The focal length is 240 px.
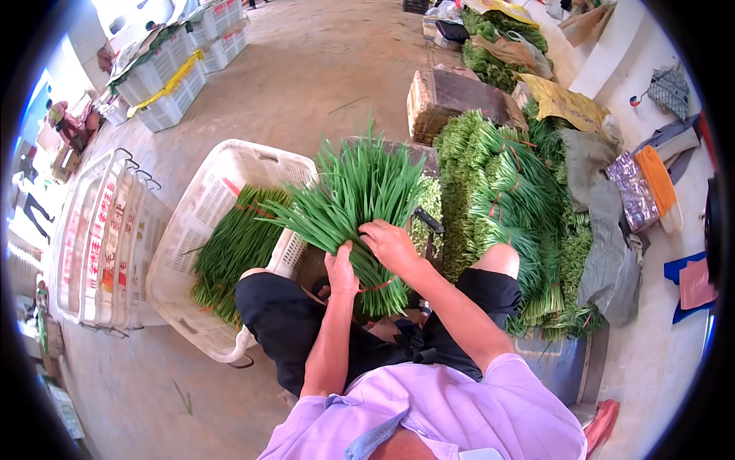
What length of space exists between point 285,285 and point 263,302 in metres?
0.071

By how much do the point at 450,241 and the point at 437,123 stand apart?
59.1 cm

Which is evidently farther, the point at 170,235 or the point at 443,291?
the point at 170,235

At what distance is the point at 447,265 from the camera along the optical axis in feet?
2.996

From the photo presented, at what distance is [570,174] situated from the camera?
2.320 ft

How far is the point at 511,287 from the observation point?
1.558 feet

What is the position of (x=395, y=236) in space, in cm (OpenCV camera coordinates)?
(5.8, 0.9, 45.0)

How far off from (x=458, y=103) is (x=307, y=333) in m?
1.124

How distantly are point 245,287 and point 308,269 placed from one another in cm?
45.0

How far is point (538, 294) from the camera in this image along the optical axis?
0.787 meters

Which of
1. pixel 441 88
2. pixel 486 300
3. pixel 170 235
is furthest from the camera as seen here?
pixel 441 88

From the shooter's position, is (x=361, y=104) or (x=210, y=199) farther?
(x=361, y=104)

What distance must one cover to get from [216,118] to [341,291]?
154.4cm

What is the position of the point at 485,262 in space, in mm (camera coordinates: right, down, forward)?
(300, 77, 529)

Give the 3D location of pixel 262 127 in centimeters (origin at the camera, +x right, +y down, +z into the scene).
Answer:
(-60.8, -61.4, 119.3)

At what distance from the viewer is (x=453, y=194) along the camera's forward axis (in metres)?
0.964

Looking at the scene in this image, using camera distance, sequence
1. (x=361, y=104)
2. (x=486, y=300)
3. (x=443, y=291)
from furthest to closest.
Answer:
(x=361, y=104)
(x=486, y=300)
(x=443, y=291)

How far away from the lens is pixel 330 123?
3.906 feet

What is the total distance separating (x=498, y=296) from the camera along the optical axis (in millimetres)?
475

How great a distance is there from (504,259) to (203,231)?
3.442 ft

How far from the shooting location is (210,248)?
0.814m

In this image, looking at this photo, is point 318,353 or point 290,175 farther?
point 290,175

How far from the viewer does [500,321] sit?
0.487 meters
